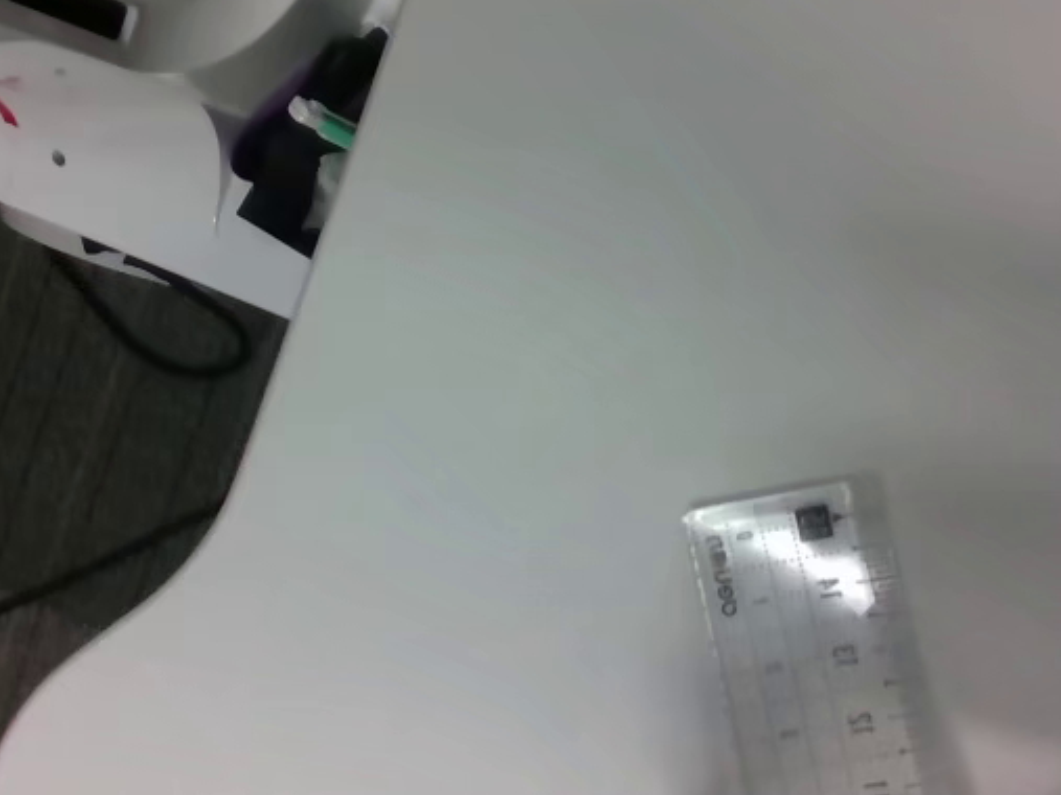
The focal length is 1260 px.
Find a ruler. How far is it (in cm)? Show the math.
Location: (833, 670)
Endpoints: (730, 701), (919, 662)
Size in the image = sqrt((919 - 730)^2 + (701 - 662)^2) = 193 px
Physical size: about 2.9 cm
Depth = focal length * physical size / size in the image = 1260 * 2.9 / 193 = 18.9 cm
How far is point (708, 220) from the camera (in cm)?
19.8
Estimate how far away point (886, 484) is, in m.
0.19
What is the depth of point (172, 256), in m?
0.79
